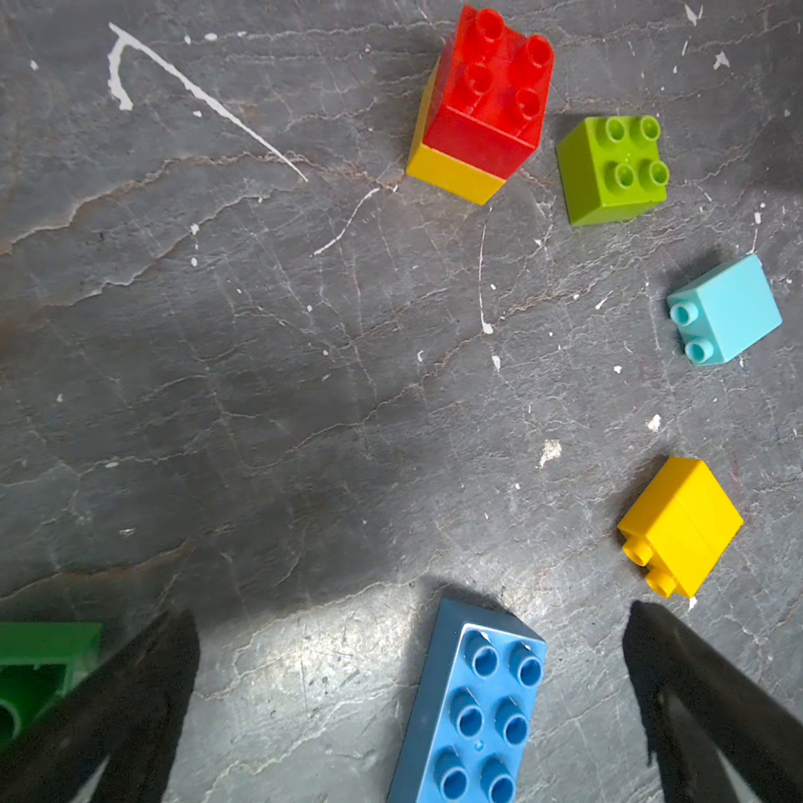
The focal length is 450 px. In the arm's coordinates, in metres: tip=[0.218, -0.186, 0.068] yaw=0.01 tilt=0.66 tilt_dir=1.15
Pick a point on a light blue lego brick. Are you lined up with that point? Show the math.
Light blue lego brick: at (487, 656)
Where the gripper would land if lowered straight down: (361, 568)
Offset right in the image ≈ 0.035 m
Offset up in the image ≈ -0.021 m
Image right, in the arm's axes = (cos(yaw), sin(yaw)) = (cos(0.01), sin(0.01)) = (1.000, 0.010)
Image up, in the arm's axes = (-sin(yaw), cos(yaw)) = (-0.010, 1.000)
Move = offset right × image right + offset up × image up = 0.035 × (1.000, 0.010) + (-0.021) × (-0.010, 1.000) = (0.035, -0.021) m
Goal = tip + move = (0.218, -0.186) + (0.035, -0.021) = (0.253, -0.207) m
Distance to move = √(0.035² + (-0.021)²) = 0.041 m
Lined up (within 0.02 m)? 0.041 ≥ 0.02, so no
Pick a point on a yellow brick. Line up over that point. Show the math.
Yellow brick: at (683, 522)
Where the gripper would land if lowered straight down: (361, 568)
Offset right in the image ≈ 0.119 m
Offset up in the image ≈ 0.011 m
Image right, in the arm's axes = (cos(yaw), sin(yaw)) = (cos(0.01), sin(0.01)) = (1.000, 0.010)
Image up, in the arm's axes = (-sin(yaw), cos(yaw)) = (-0.010, 1.000)
Move = offset right × image right + offset up × image up = 0.119 × (1.000, 0.010) + 0.011 × (-0.010, 1.000) = (0.119, 0.012) m
Goal = tip + move = (0.218, -0.186) + (0.119, 0.012) = (0.337, -0.174) m
Distance to move = √(0.119² + 0.012²) = 0.120 m
Lined up already (within 0.02 m)? 0.120 ≥ 0.02, so no
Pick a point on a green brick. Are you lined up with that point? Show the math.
Green brick: at (616, 176)
Where the gripper would land if lowered straight down: (361, 568)
Offset right in the image ≈ 0.084 m
Offset up in the image ≈ 0.127 m
Image right, in the arm's axes = (cos(yaw), sin(yaw)) = (cos(0.01), sin(0.01)) = (1.000, 0.010)
Image up, in the arm's axes = (-sin(yaw), cos(yaw)) = (-0.010, 1.000)
Move = offset right × image right + offset up × image up = 0.084 × (1.000, 0.010) + 0.127 × (-0.010, 1.000) = (0.083, 0.128) m
Goal = tip + move = (0.218, -0.186) + (0.083, 0.128) = (0.301, -0.058) m
Distance to move = √(0.083² + 0.128²) = 0.153 m
Lined up (within 0.02 m)? 0.153 ≥ 0.02, so no
